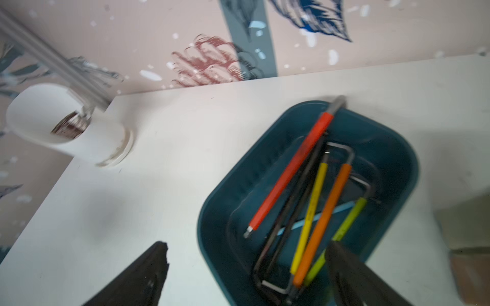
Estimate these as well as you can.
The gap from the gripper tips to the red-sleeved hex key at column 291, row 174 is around 15.5 centimeters.
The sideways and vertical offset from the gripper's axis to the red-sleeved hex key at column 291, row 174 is 6.3 centimeters to the right and 4.3 centimeters down.
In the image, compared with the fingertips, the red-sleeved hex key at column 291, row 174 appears higher.
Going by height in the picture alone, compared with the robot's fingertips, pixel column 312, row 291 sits lower.
